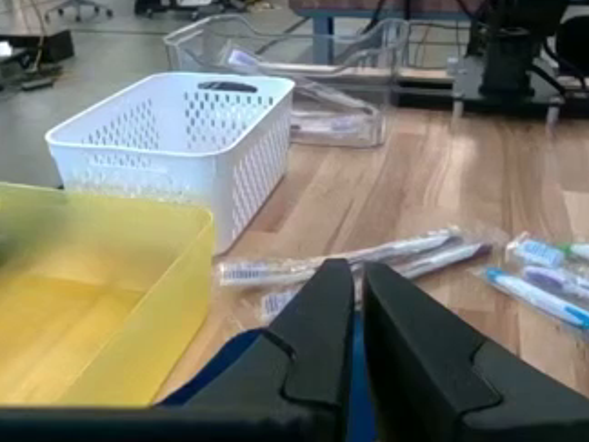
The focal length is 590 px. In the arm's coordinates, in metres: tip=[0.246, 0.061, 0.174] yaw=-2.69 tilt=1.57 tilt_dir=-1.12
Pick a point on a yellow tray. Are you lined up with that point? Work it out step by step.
Yellow tray: pixel (26, 301)
Where the gripper would land if it went straight down: below the image
Error right in the image ≈ -0.205 m
Error up in the image ≈ 0.256 m
Image right, in the arm's axes = (cos(yaw), sin(yaw)) = (cos(-2.69), sin(-2.69)) = (-0.900, -0.436)
Image up, in the arm's axes = (-sin(yaw), cos(yaw)) = (0.436, -0.900)
Move = error right × image right + error up × image up = -0.205 × (-0.900, -0.436) + 0.256 × (0.436, -0.900) = (0.296, -0.141) m
Goal = tip + move = (0.246, 0.061) + (0.296, -0.141) = (0.542, -0.080) m
Distance to move = √(0.296² + (-0.141)²) = 0.328 m
Lined up (within 0.02 m)? 0.328 ≥ 0.02, so no
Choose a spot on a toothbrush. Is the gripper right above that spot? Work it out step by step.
Toothbrush: pixel (529, 293)
Where the gripper would land if it went straight down: below the image
Error right in the image ≈ 0.135 m
Error up in the image ≈ 0.246 m
Image right, in the arm's axes = (cos(yaw), sin(yaw)) = (cos(-2.69), sin(-2.69)) = (-0.900, -0.436)
Image up, in the arm's axes = (-sin(yaw), cos(yaw)) = (0.436, -0.900)
Move = error right × image right + error up × image up = 0.135 × (-0.900, -0.436) + 0.246 × (0.436, -0.900) = (-0.014, -0.280) m
Goal = tip + move = (0.246, 0.061) + (-0.014, -0.280) = (0.232, -0.219) m
Distance to move = √((-0.014)² + (-0.280)²) = 0.280 m
Lined up (within 0.02 m)? 0.280 ≥ 0.02, so no
